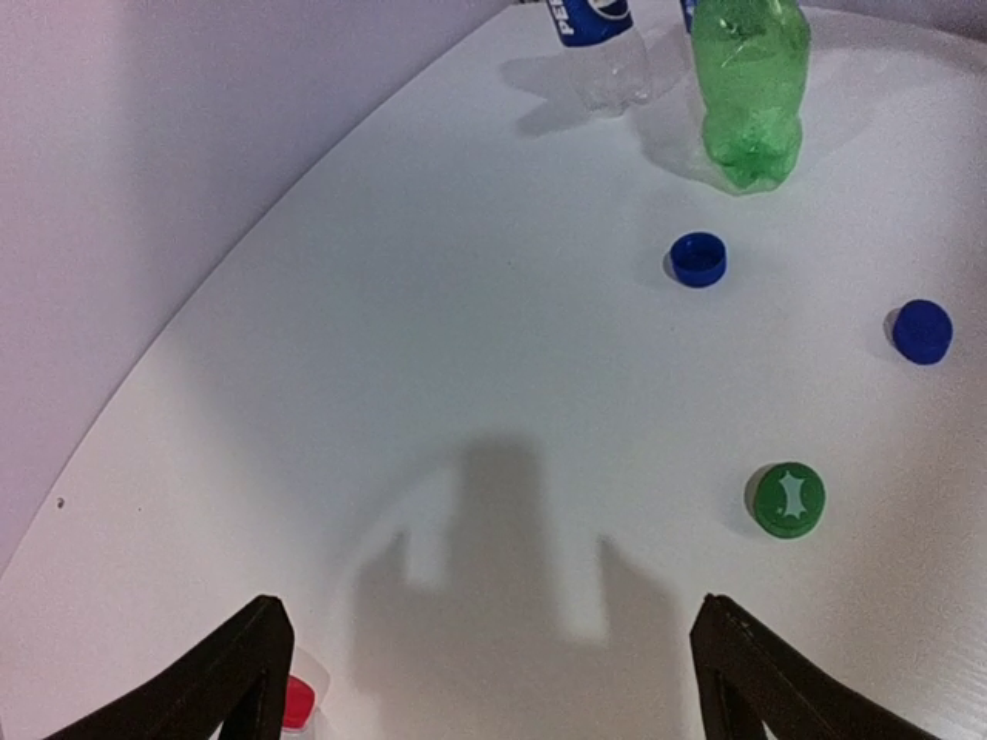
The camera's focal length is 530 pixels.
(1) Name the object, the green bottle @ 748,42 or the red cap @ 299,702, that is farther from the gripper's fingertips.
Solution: the green bottle
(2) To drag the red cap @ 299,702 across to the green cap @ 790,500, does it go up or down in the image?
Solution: up
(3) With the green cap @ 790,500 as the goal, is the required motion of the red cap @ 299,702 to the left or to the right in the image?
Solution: right
